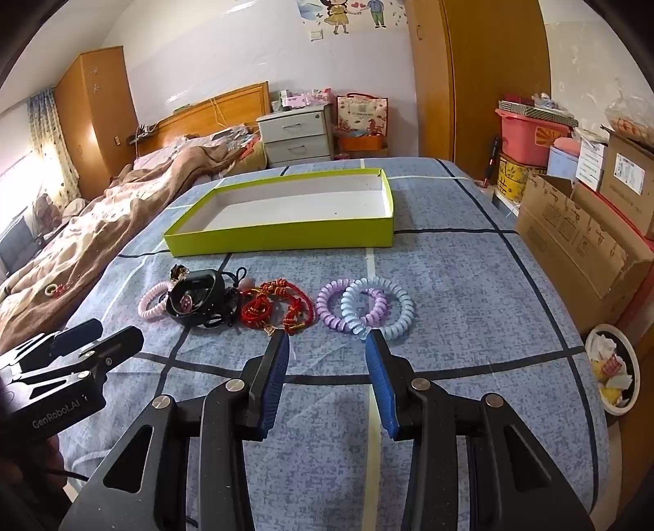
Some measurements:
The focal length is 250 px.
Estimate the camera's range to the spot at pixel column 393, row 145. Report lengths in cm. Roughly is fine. 165 centimetres
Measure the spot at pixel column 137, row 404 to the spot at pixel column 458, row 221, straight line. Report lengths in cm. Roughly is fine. 36 centimetres
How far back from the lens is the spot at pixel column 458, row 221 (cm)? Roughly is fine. 26 centimetres
